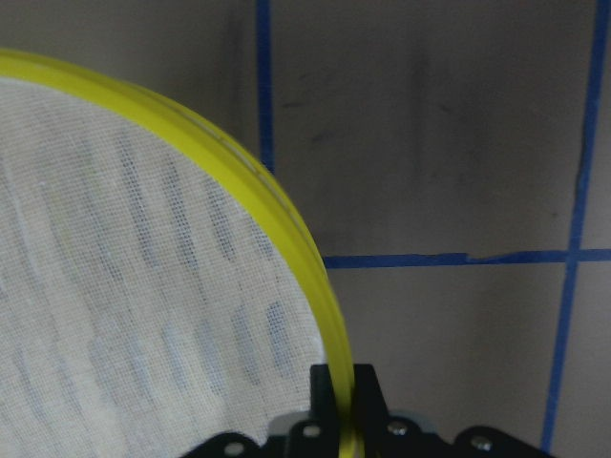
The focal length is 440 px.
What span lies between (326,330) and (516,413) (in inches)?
13.79

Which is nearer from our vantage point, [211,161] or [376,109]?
[211,161]

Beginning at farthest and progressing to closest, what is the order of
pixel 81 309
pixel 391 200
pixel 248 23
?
pixel 391 200 → pixel 248 23 → pixel 81 309

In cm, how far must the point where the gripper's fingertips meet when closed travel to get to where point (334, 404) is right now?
3.3

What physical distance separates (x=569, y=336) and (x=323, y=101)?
275mm

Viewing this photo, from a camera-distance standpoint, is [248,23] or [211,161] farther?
[248,23]

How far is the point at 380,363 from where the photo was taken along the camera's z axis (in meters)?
0.363

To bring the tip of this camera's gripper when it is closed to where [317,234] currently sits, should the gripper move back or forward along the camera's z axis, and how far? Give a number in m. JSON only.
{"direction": "forward", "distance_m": 0.178}

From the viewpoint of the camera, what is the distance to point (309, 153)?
324 millimetres

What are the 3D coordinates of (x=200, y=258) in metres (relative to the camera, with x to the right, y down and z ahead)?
(-0.039, 0.011, 0.154)

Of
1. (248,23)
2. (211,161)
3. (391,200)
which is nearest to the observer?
(211,161)

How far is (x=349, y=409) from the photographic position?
14.0cm

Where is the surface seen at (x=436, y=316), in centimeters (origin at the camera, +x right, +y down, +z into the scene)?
(10.1, 7.3, 35.5)

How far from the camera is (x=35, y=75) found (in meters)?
0.089

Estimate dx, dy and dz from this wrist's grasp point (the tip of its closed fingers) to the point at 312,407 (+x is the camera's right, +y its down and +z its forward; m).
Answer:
(-0.010, -0.008, -0.032)

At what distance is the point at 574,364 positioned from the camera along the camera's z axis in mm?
367

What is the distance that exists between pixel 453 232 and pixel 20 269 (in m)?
0.281

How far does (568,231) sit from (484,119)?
111mm

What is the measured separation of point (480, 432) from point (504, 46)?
0.935ft

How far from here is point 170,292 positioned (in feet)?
0.526

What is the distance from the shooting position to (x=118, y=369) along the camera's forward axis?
16.8cm

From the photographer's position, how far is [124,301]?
0.536ft

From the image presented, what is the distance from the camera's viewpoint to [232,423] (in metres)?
0.159

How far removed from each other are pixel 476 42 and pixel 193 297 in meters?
0.267

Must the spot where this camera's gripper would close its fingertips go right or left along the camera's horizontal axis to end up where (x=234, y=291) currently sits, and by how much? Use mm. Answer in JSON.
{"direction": "left", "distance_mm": 38}

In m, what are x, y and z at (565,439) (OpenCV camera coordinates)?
(0.222, 0.187, 0.383)

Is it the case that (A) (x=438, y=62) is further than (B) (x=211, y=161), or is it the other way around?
(A) (x=438, y=62)
